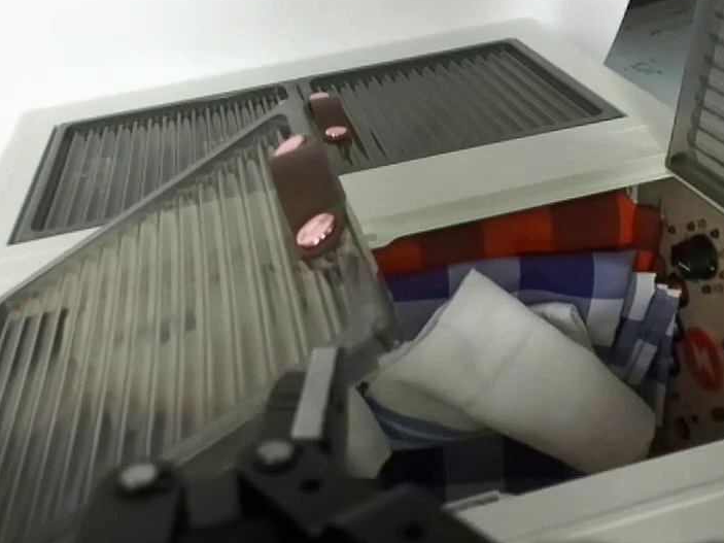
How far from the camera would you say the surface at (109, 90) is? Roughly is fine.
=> Approximately 0.66 m.
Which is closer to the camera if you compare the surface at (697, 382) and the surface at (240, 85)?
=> The surface at (697, 382).
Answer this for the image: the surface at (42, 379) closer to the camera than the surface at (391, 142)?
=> Yes.
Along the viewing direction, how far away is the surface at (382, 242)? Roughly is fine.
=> Approximately 0.42 m.
